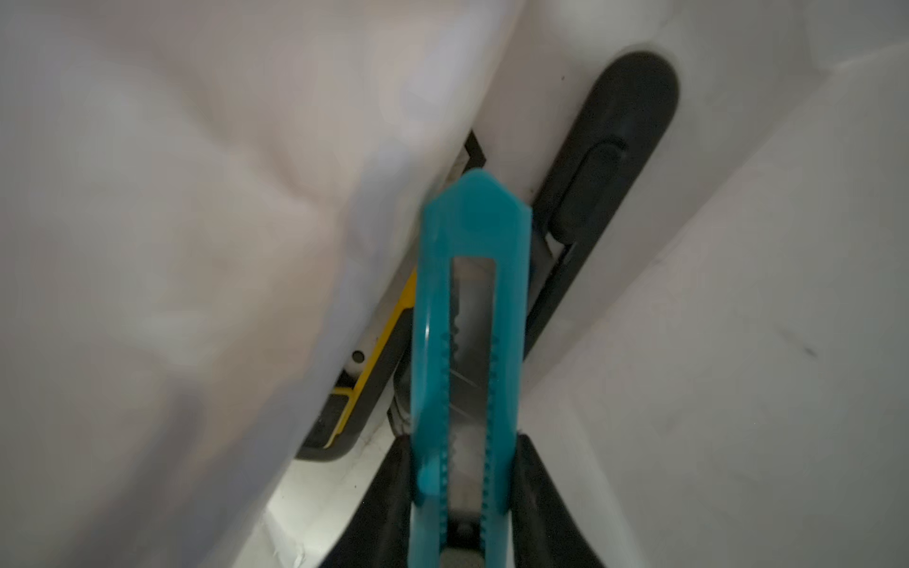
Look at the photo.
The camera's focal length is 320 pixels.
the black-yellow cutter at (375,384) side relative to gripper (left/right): Left
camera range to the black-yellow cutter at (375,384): 13.9 centimeters
